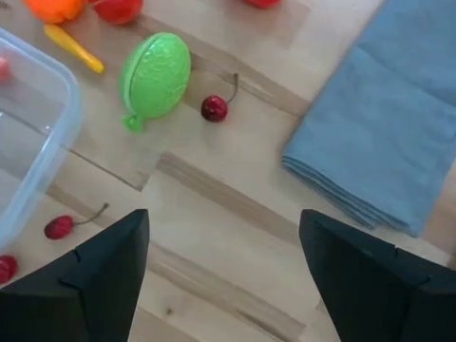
(1) For a person standing opposite the camera and facing it, which side of the small red cherry near (1, 271) is the lime-green fruit near (155, 76) on from their point of view, left or right?
Solution: left
(2) Pick the item nearer the photo's right edge: the lime-green fruit near (155, 76) or the small red cherry near (1, 271)?
Solution: the lime-green fruit
